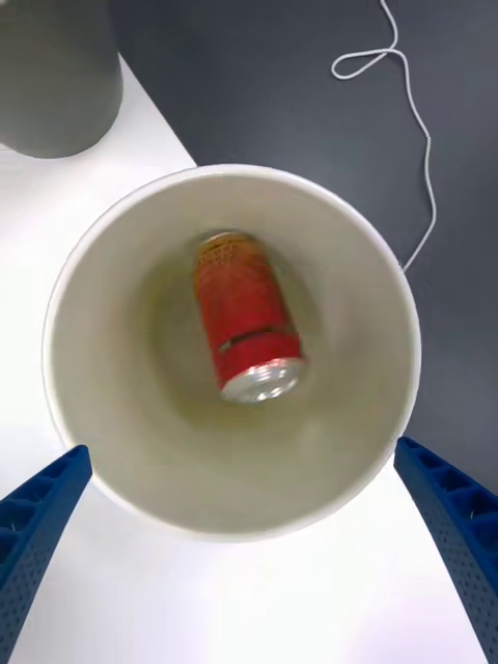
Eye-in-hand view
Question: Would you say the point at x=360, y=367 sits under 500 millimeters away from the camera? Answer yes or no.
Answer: Yes

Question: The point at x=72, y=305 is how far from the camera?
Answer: 228 millimeters from the camera.

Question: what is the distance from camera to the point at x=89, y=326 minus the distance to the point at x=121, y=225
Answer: About 35 millimeters.

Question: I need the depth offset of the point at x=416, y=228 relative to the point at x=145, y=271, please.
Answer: Around 191 millimeters, I think.

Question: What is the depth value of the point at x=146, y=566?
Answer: Close to 471 millimeters.

